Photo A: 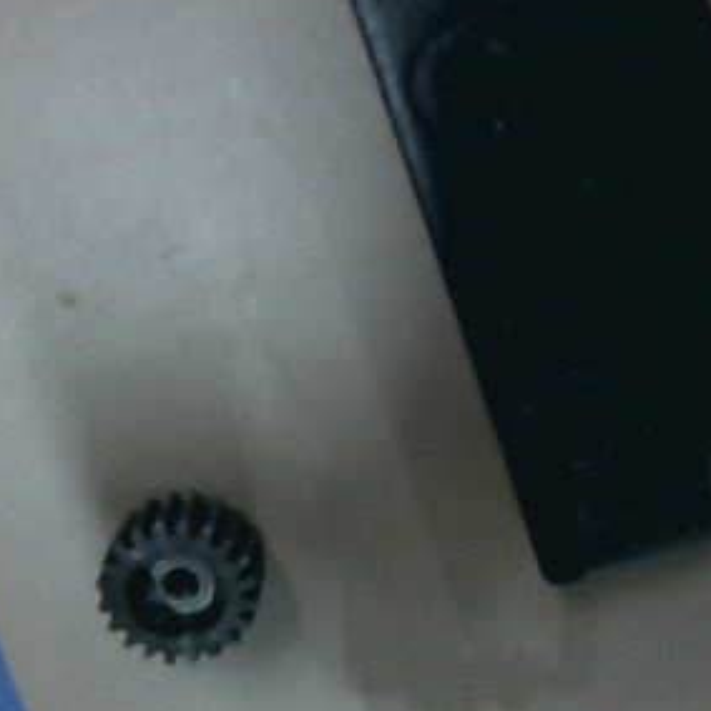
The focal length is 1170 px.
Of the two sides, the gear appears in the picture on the left.
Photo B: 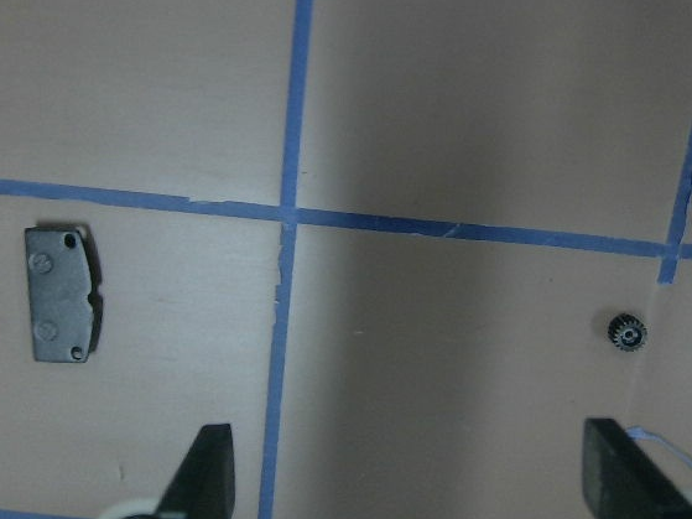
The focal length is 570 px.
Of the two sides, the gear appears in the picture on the right.
